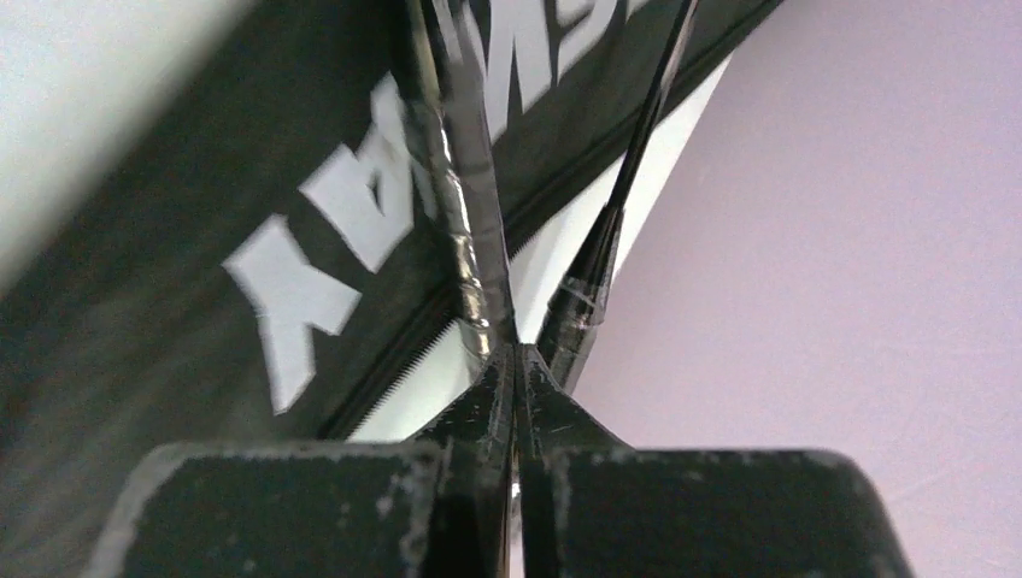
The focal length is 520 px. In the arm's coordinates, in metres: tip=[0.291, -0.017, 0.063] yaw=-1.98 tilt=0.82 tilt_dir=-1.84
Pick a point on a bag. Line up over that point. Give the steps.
Bag: at (224, 310)
Going straight down, the gripper lands at: (384, 257)
Gap right in the picture: about -0.052 m
Gap up in the picture: about 0.018 m, ignoring height (the point only appears below the landing spot because of the viewpoint)
Picture right, in the arm's axes = (cos(yaw), sin(yaw)) = (cos(-1.98), sin(-1.98)) = (-0.398, -0.917)
Picture up, in the arm's axes = (-sin(yaw), cos(yaw)) = (0.917, -0.398)
Move = gap right * picture right + gap up * picture up = -0.052 * (-0.398, -0.917) + 0.018 * (0.917, -0.398) = (0.037, 0.041) m
Goal = tip + move = (0.291, -0.017) + (0.037, 0.041) = (0.328, 0.024) m
Length of the move = sqrt(0.037^2 + 0.041^2) = 0.055 m
Lined up before moving (within 0.02 m)? 0.055 >= 0.02, so no
